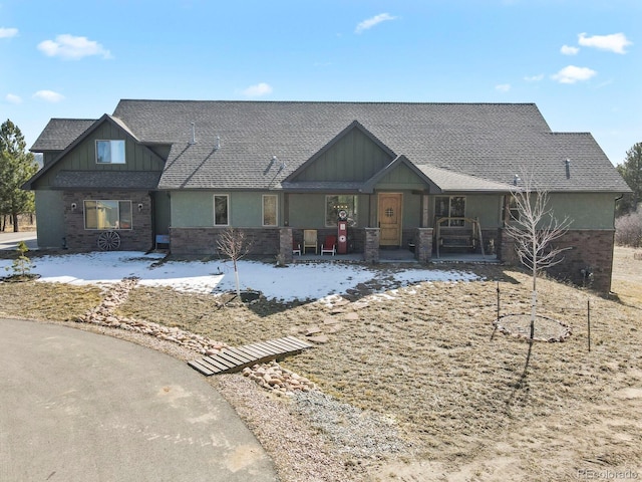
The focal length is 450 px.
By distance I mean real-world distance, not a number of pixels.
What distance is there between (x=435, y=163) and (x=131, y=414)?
50.3ft

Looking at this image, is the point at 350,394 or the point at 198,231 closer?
the point at 350,394

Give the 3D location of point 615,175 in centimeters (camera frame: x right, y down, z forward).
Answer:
(1151, -257, 1778)

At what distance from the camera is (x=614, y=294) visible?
17.2 m

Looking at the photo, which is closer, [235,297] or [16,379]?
[16,379]

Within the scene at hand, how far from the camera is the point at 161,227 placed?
63.3ft

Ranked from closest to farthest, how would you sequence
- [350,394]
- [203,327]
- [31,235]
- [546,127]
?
[350,394] < [203,327] < [546,127] < [31,235]

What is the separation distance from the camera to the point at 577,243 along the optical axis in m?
17.5

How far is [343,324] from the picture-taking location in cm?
1014

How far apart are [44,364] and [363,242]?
11728 mm

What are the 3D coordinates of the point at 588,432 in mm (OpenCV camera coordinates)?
(3492, 2496, 5941)

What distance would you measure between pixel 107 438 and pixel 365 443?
314 centimetres

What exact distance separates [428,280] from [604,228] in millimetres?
8964

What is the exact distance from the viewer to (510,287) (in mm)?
12812

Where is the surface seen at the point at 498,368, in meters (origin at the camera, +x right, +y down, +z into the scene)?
(3.06, 2.19, 7.86)

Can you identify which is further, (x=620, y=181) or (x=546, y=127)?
(x=546, y=127)

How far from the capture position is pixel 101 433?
5633mm

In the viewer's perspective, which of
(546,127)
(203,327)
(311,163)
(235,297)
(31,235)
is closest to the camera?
(203,327)

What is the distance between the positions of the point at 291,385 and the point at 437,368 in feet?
8.48

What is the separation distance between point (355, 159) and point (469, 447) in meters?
12.2

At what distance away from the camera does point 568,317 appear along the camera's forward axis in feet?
34.8

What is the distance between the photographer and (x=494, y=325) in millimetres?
9930

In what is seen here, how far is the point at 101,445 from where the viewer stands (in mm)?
5383
